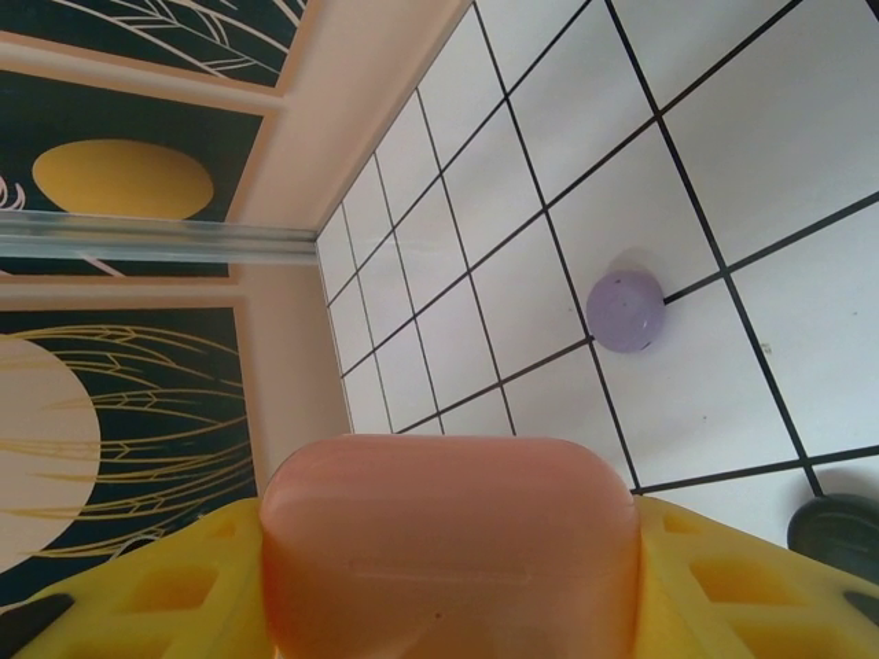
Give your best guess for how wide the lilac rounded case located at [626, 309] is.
Probably around 47 mm.
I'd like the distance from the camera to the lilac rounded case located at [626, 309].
I'd estimate 311 mm.
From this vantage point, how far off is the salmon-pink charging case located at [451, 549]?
75 mm from the camera.
